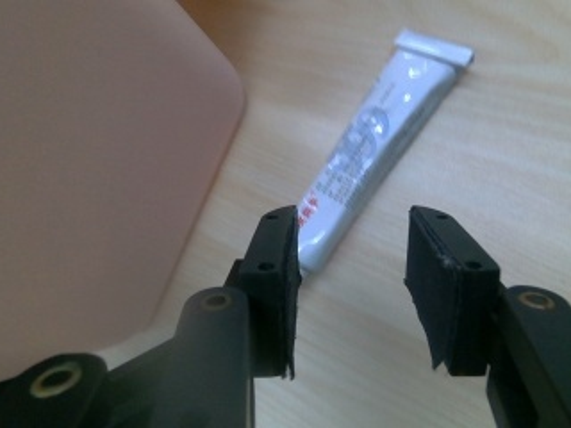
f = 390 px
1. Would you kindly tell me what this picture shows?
It shows a gripper's two black fingers near a small white printed tube on a light wood-grain surface, with a large pinkish-brown object on the left.
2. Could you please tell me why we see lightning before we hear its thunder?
Light travels through air much faster than sound does.
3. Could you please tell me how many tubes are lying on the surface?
Just one tube.
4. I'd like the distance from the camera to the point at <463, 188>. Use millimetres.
159
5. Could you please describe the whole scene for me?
A white tube with dark and red printing lies on a pale surface with a wood-grain look. Two black gripper fingers reach in from the bottom of the picture, with the tube just beyond them. A large, smooth, pinkish-brown object with a rounded corner fills much of the left side.
